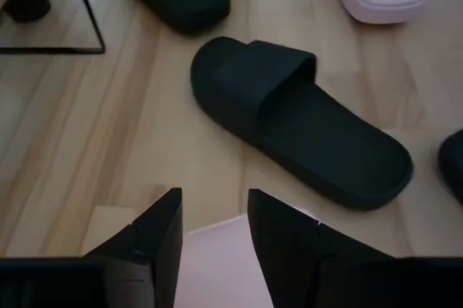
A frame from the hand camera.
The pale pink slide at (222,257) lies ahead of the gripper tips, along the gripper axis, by 8.3 centimetres.
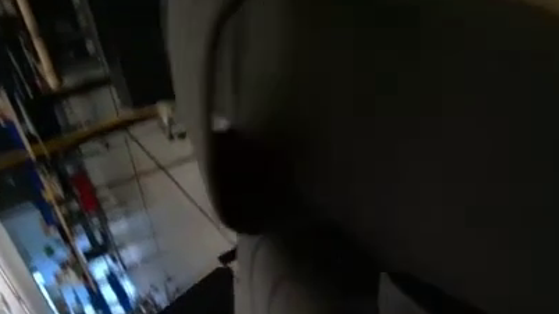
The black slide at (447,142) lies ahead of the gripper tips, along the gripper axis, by 1.1 centimetres.
